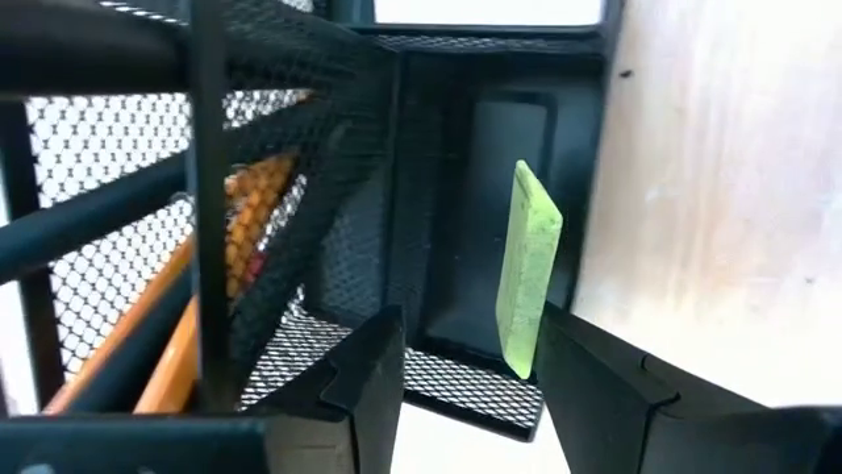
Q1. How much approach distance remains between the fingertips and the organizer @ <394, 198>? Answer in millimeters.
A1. 57

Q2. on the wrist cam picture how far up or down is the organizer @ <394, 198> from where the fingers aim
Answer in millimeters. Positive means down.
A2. -17

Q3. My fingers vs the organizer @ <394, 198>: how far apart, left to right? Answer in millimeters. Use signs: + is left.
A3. 22

